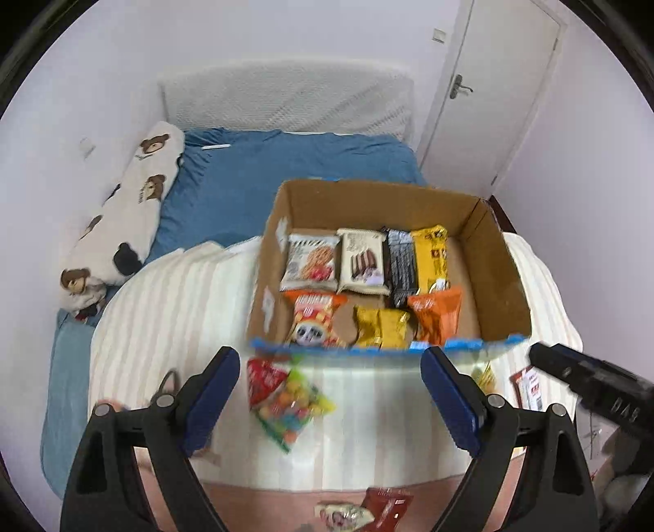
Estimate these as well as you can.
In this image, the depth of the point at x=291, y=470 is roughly 238 mm.
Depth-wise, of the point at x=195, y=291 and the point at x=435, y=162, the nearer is the point at x=195, y=291.
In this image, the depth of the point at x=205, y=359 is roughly 321 mm.
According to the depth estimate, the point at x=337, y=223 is 412 mm from the camera.
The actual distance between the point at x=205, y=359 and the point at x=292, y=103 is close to 1483 mm.
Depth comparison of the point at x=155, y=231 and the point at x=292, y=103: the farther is the point at x=292, y=103.
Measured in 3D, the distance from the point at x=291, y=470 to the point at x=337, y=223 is 373 mm.
